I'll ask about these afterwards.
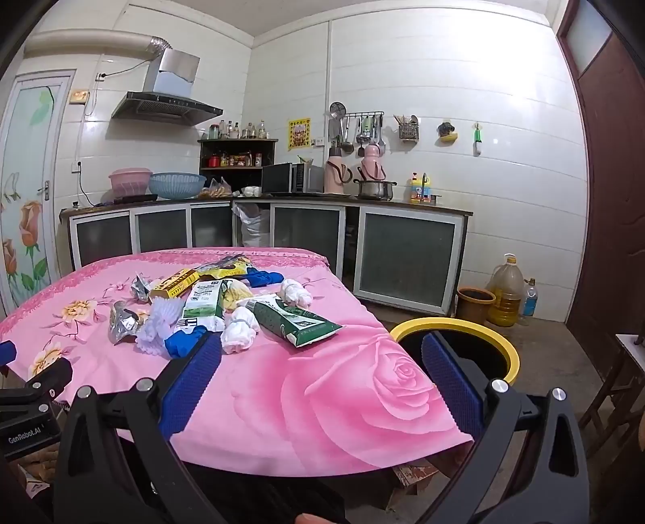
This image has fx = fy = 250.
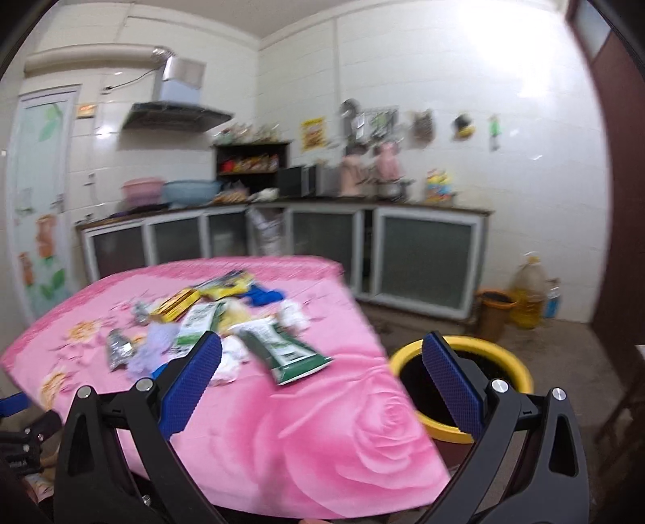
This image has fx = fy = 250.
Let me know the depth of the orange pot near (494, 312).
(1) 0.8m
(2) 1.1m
(2)

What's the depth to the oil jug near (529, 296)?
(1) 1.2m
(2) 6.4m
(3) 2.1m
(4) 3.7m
(1)

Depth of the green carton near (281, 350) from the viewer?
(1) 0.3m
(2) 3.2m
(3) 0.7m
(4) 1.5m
(1)

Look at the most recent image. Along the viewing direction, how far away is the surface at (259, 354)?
0.3m

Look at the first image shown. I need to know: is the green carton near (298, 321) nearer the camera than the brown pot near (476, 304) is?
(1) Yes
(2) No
(1)

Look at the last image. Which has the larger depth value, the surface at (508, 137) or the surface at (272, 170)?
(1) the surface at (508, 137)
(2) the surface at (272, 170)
(2)

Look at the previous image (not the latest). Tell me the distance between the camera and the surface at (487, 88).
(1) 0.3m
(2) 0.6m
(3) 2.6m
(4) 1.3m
(4)

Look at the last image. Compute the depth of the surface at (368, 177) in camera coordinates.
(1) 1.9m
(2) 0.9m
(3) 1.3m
(1)

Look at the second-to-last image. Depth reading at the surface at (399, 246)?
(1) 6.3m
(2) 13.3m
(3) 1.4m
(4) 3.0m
(3)

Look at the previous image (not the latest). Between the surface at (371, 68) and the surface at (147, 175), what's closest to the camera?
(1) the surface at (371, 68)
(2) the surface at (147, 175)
(2)

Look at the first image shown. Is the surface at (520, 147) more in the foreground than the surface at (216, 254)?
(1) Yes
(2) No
(2)

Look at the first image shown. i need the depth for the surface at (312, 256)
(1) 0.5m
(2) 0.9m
(2)

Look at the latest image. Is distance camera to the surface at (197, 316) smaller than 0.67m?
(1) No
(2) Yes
(2)

